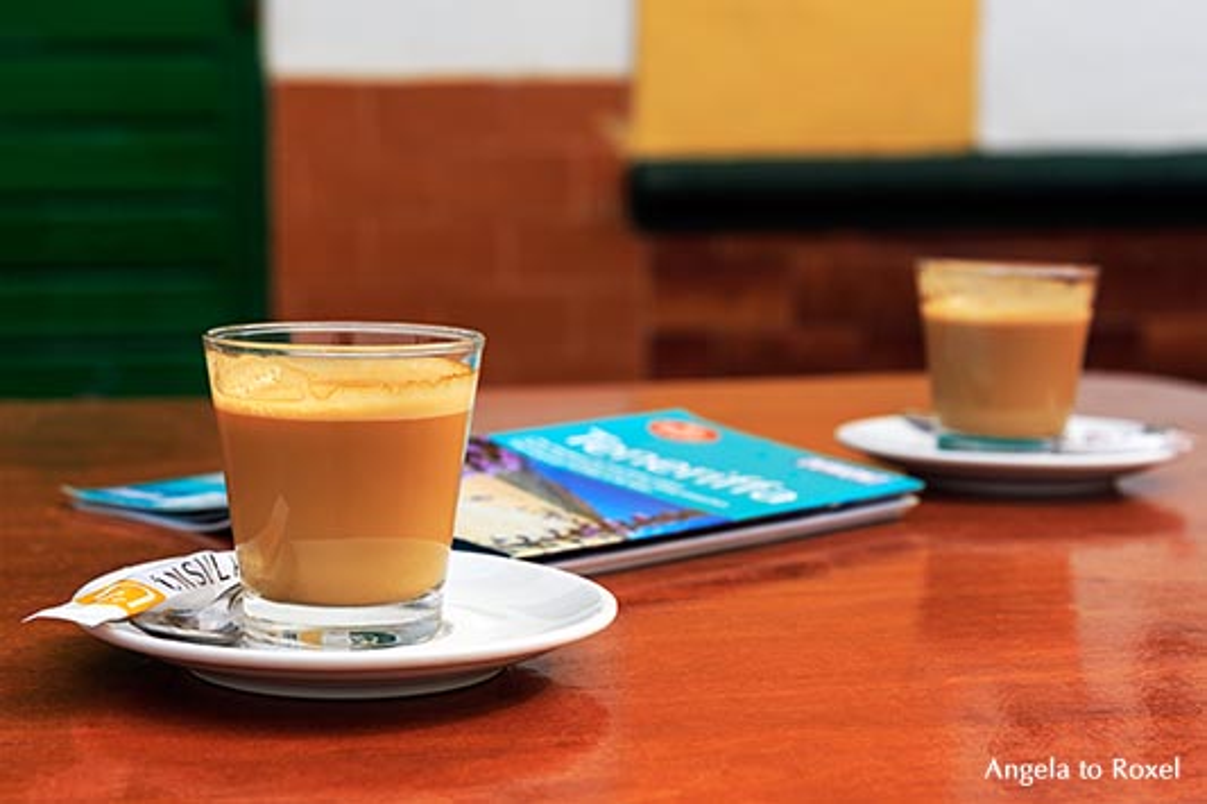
Hey, how wide's the tall glass of coffee at column 343, row 474? Roughly is fine. Approximately 3 inches
I need the length of the white ceramic plate at column 433, row 666. Roughly is fine. Approximately 5 inches
How long does the glass rim at column 379, row 349 measure from end to end? Roughly is fine. Approximately 3 inches
